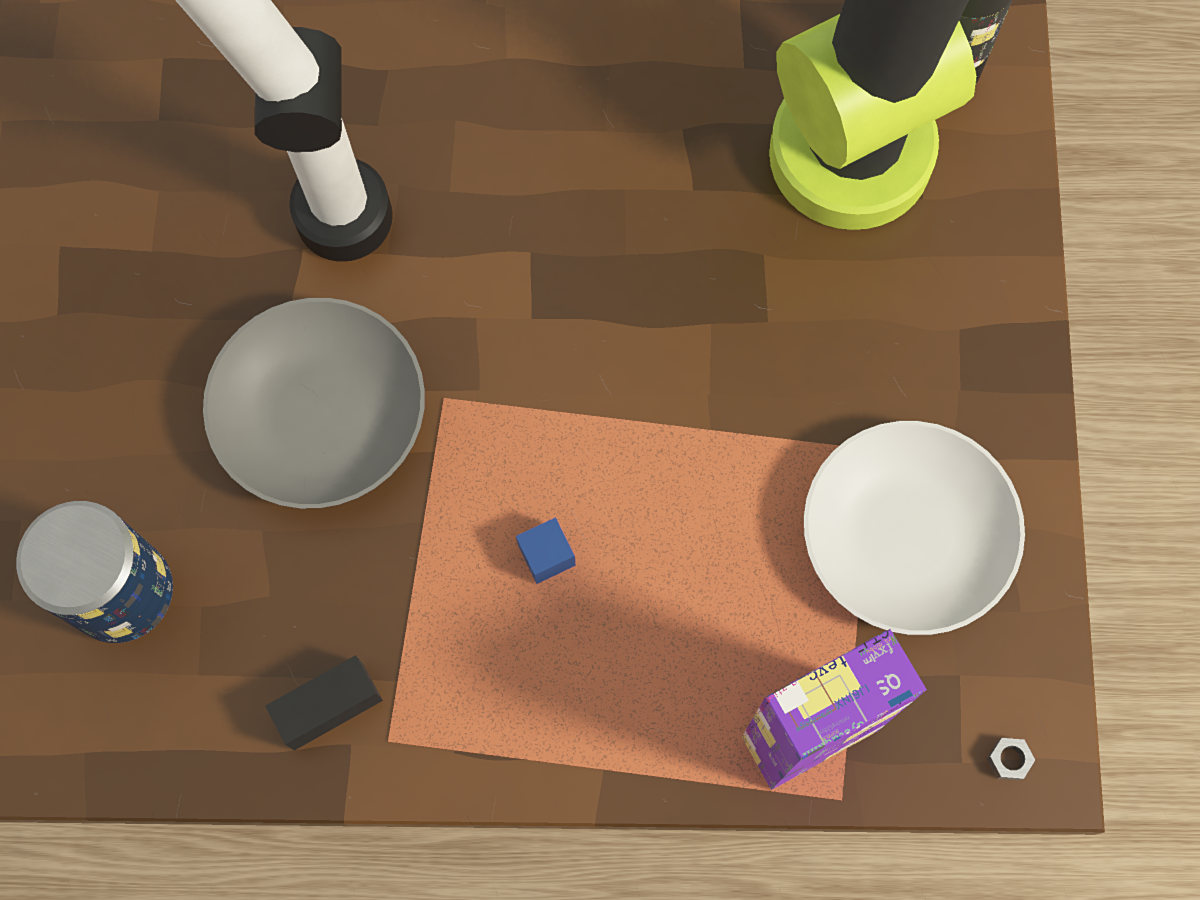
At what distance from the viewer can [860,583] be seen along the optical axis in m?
1.169

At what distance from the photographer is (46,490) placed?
120.2 centimetres

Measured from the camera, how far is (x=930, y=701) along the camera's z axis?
115.5 centimetres

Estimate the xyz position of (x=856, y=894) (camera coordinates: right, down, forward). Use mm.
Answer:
(293, 507, 1944)

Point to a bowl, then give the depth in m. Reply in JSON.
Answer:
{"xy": [914, 527], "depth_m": 1.184}

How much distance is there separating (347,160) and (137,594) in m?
0.319

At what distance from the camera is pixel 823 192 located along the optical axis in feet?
4.016

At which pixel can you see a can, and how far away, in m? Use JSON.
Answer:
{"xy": [94, 572], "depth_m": 1.072}

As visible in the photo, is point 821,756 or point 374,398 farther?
point 374,398

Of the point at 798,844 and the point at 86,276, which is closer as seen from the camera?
the point at 86,276

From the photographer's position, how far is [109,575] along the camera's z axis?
1.071 metres

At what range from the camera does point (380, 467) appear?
1186 mm

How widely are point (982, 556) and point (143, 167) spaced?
675 mm

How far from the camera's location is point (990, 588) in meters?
1.154

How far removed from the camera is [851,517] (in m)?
1.186

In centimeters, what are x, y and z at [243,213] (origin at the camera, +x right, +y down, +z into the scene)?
(-26.4, -17.5, 126.1)

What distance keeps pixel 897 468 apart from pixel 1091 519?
95.9 centimetres

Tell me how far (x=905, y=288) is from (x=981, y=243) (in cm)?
6.7

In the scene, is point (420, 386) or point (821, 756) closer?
point (821, 756)
